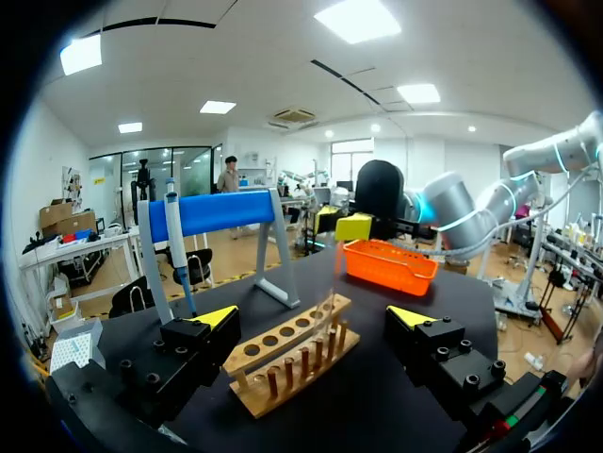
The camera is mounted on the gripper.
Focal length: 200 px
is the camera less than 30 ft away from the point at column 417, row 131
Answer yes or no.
Yes
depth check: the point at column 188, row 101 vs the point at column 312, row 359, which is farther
point at column 188, row 101
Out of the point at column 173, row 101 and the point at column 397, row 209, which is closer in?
point at column 397, row 209
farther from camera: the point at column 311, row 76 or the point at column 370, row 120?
point at column 370, row 120
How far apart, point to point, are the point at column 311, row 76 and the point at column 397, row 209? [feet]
9.7
